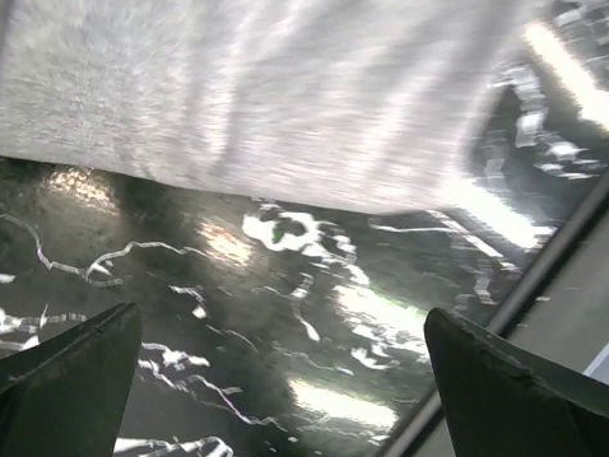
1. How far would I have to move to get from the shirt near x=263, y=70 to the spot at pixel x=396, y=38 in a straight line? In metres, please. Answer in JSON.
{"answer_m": 0.057}
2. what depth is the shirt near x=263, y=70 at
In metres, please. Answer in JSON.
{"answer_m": 0.203}
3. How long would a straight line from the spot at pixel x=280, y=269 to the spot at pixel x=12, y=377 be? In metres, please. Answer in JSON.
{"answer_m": 0.195}
